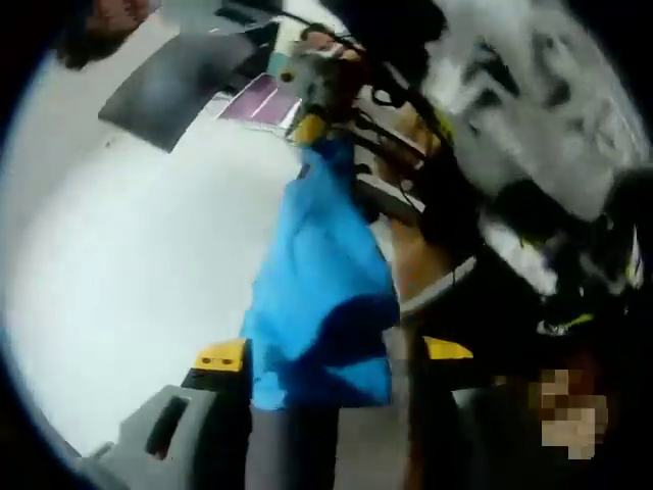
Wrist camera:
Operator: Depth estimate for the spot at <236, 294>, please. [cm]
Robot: ~82.3 cm
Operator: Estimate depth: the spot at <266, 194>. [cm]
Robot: ~126.1 cm
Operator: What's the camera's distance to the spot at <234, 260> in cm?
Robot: ~91.3 cm
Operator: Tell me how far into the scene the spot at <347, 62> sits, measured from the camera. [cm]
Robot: ~27.2 cm
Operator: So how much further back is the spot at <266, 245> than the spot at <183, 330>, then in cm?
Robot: ~43.2 cm
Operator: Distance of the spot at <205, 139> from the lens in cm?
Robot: ~130.0 cm
